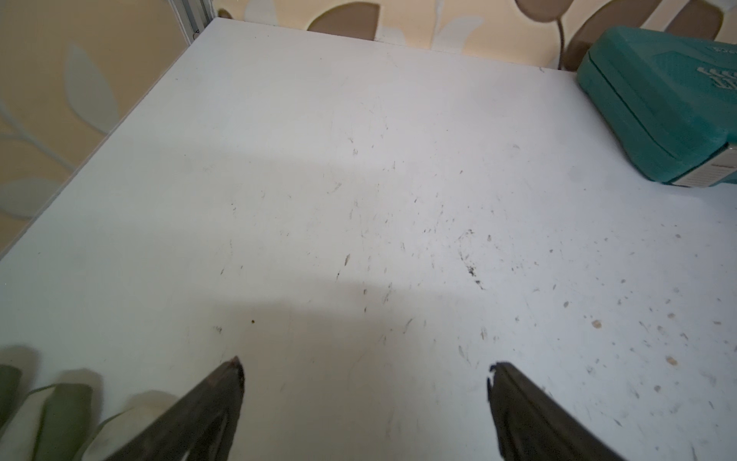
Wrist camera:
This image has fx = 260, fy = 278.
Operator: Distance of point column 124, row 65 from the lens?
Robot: 9.0 in
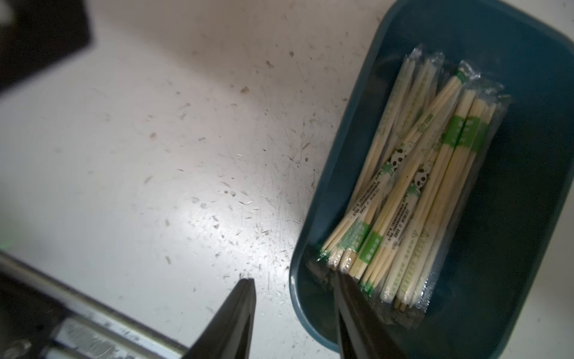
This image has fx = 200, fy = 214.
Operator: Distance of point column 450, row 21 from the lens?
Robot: 6.0 in
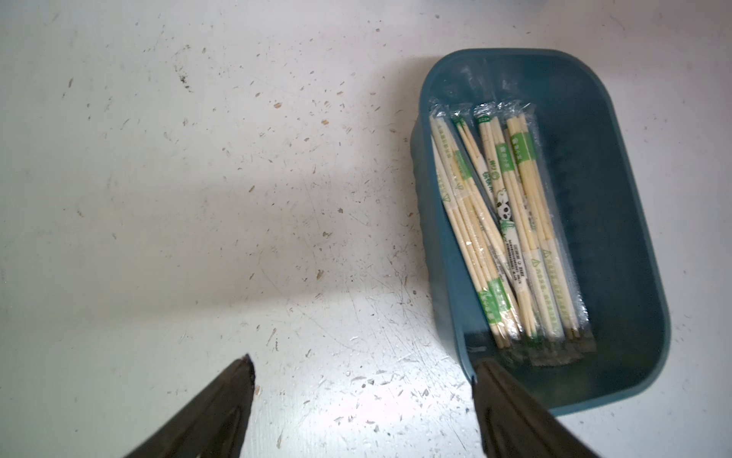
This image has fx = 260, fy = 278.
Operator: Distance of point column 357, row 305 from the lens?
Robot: 8.6 in
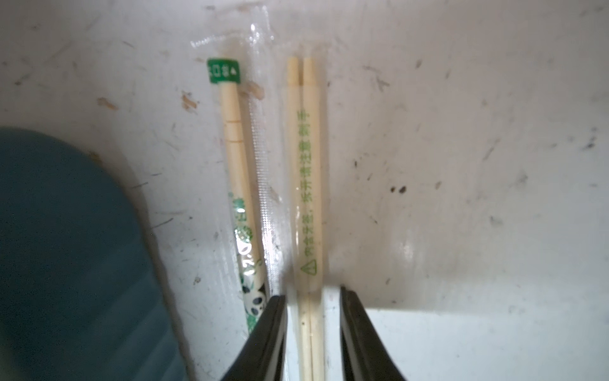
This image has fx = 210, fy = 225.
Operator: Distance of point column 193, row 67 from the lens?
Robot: 2.8 in
